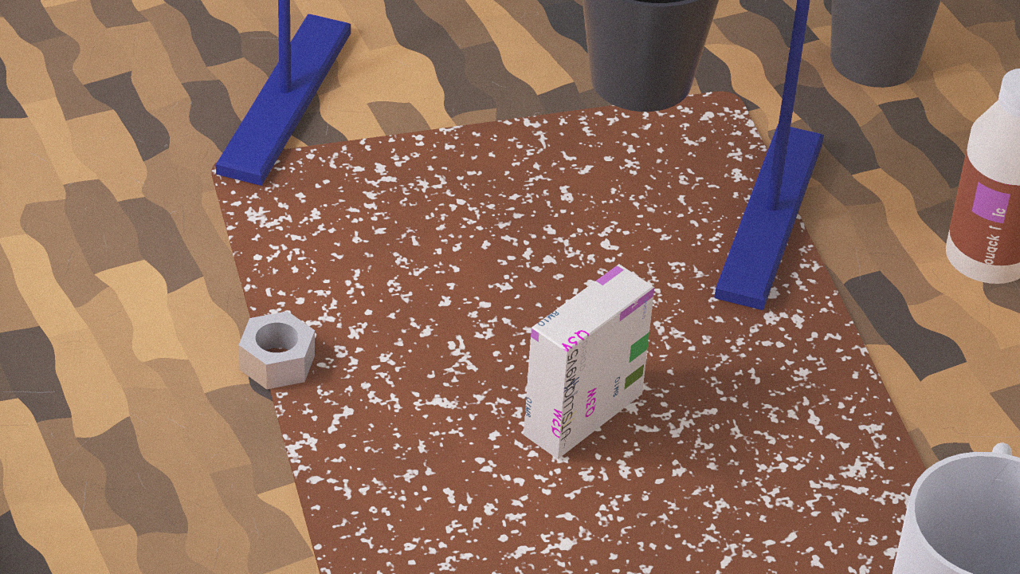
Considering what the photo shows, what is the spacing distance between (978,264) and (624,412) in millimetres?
248

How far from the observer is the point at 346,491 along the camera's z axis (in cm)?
145.8

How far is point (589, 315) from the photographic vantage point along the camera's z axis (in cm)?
144.4

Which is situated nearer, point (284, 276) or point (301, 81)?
point (284, 276)

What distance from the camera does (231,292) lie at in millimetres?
1570

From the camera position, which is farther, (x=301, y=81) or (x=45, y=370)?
(x=301, y=81)

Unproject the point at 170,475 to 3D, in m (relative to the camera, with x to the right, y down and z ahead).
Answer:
(-0.187, 0.103, 1.463)

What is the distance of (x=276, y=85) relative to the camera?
5.536 feet

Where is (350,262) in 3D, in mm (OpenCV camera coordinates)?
(-95, -14, 1590)

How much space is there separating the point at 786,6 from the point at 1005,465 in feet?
1.703

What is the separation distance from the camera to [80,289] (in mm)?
1565

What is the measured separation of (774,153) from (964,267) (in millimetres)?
135

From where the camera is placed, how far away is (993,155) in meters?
1.545

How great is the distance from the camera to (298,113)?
1.672m

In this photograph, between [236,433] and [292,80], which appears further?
[292,80]

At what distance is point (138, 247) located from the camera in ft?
5.229

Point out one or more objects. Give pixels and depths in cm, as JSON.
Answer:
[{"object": "box", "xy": [587, 360], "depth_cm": 144.7}]

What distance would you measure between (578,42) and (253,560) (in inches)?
19.21
